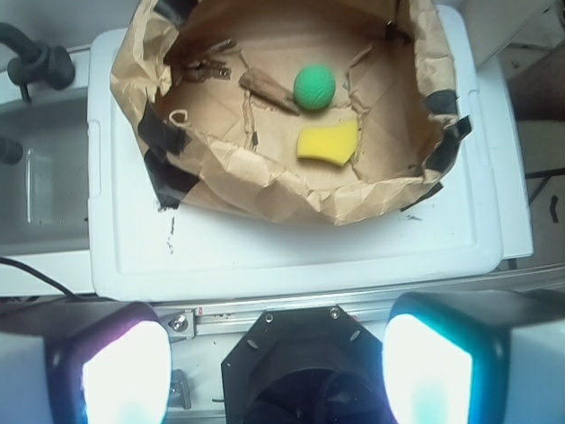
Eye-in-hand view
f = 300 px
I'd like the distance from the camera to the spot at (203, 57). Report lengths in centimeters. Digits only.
30.3
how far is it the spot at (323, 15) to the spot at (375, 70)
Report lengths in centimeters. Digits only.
7.6
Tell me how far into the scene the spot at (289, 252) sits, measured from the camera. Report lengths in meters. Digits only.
0.318
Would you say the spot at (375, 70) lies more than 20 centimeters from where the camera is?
yes
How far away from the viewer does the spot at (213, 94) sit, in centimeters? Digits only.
30.1
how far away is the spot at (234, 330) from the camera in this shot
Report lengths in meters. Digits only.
0.314
